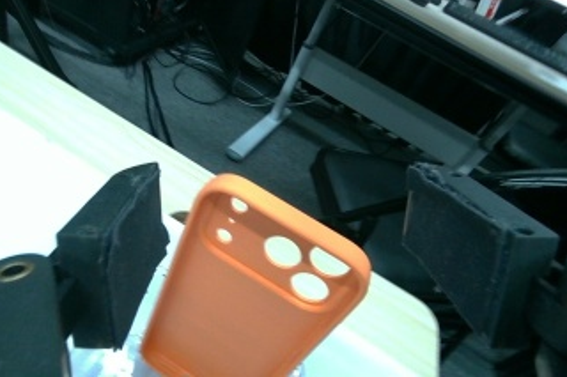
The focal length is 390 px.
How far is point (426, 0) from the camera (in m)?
1.015
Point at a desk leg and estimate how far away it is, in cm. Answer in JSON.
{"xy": [248, 140], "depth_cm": 155.1}
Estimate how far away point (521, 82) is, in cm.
78.8
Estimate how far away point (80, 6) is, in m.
1.461
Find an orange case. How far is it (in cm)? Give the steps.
Position in the image: (236, 326)
Edge pixels: (172, 264), (335, 325)
Span in pixels = √((335 - 172)² + (325 - 264)²) = 174 px
True span ≈ 7.7 cm
Depth = focal length · true span / span in pixels = 390 · 7.7 / 174 = 17.3 cm
